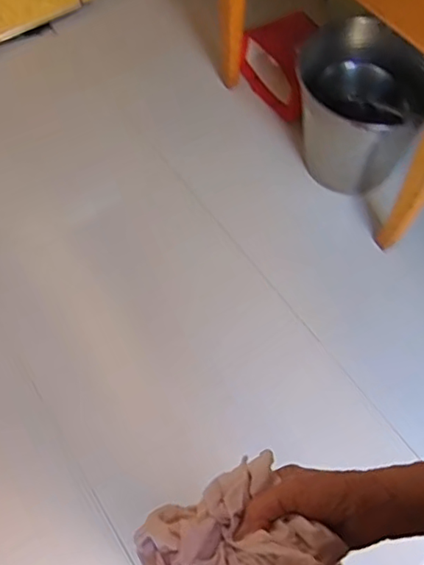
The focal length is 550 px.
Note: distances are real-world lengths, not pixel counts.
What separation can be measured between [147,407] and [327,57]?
3.216 ft

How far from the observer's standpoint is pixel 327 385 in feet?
4.300

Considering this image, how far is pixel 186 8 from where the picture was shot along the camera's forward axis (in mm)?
1867

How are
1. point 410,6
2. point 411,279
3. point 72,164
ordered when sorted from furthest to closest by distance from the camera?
1. point 411,279
2. point 72,164
3. point 410,6

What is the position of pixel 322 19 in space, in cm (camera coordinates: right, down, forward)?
(41.1, -98.3, 204.0)

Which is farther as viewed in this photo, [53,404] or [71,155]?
[71,155]

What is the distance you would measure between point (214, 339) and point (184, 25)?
3.911 feet

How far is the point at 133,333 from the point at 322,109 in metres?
0.714

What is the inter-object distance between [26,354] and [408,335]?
116.3cm

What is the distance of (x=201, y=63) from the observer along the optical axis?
6.410 ft

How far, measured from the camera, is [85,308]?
4.330 ft

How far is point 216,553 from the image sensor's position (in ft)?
1.320

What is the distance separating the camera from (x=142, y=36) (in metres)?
1.999

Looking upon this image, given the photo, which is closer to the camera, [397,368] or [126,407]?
[126,407]

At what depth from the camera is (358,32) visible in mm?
1368

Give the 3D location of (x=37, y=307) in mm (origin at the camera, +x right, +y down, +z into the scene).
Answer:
(-424, 62, 1338)

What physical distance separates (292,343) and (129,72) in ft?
4.285

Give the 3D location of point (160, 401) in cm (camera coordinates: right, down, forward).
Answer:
(-12.5, 29.0, 134.6)

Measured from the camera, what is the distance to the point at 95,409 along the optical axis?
1.306 m

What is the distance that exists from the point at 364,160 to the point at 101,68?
1155mm

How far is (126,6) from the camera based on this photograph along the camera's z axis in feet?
6.387

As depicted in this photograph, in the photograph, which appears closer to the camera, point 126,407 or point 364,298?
point 126,407

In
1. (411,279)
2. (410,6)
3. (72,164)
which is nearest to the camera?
(410,6)
